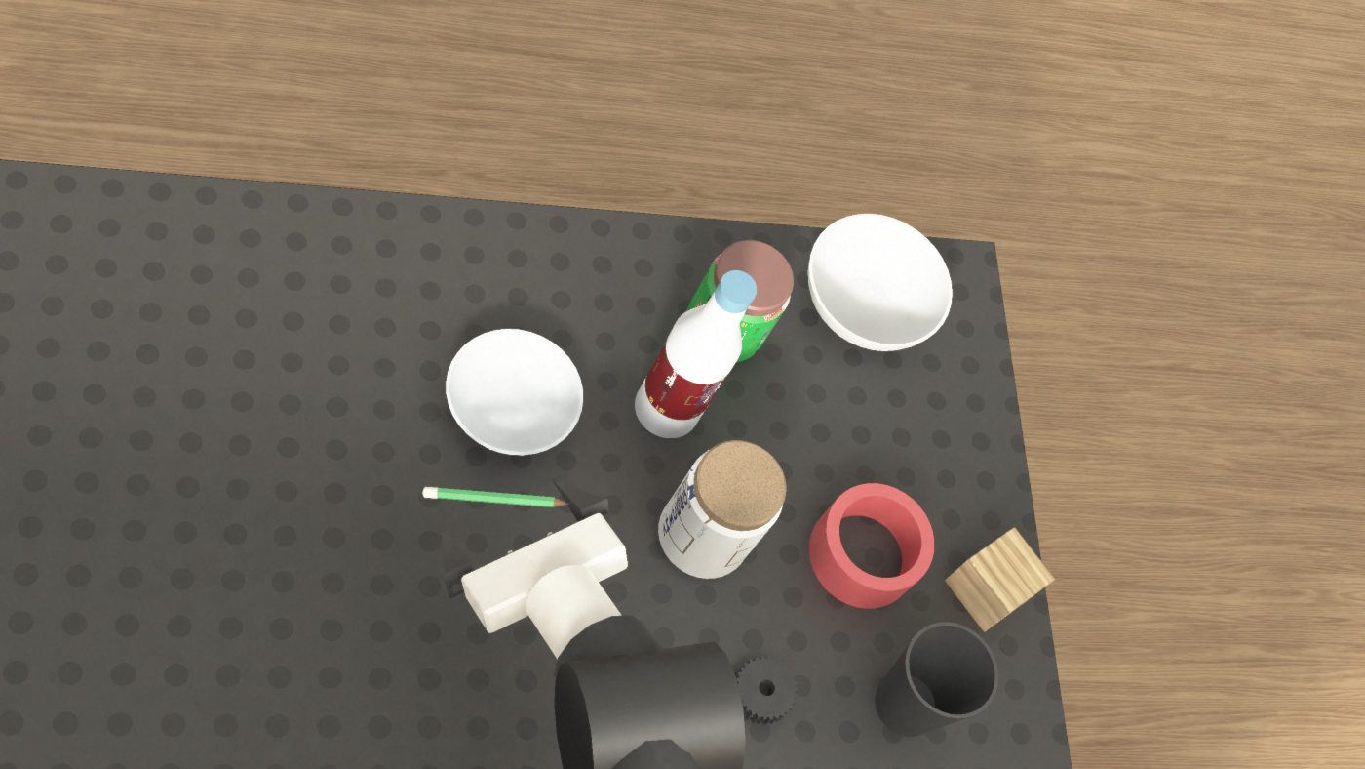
- The bowl located at (878, 282) is how far from the camera?
(A) 0.95 m (B) 1.75 m
- (B)
- Which of the two, the spot at pixel (1224, 293) or the bottle located at (695, 359), is further from the camera?
(A) the bottle located at (695, 359) (B) the spot at pixel (1224, 293)
- (B)
- Tell me which of the spot at pixel (1177, 618) and the spot at pixel (652, 370) is more distant from the lens.
(A) the spot at pixel (1177, 618) (B) the spot at pixel (652, 370)
- (A)
- In terms of depth, which comes first from the camera: the spot at pixel (1180, 331) or the spot at pixel (816, 346)?
(A) the spot at pixel (816, 346) (B) the spot at pixel (1180, 331)
- (A)
- please estimate depth for the cube located at (999, 579)
(A) 6.15 m (B) 3.13 m (C) 1.59 m (D) 0.81 m
- (C)
- need distance the cube located at (999, 579) to the bottle located at (695, 359)
(A) 0.34 m (B) 0.64 m
- (A)
- Please report the distance between the lens and the spot at pixel (773, 647).
(A) 1.57 m (B) 2.37 m
- (A)
- What's the range from the camera to the spot at pixel (297, 14)?
(A) 25.07 m (B) 11.59 m (C) 2.48 m (D) 5.35 m
- (C)
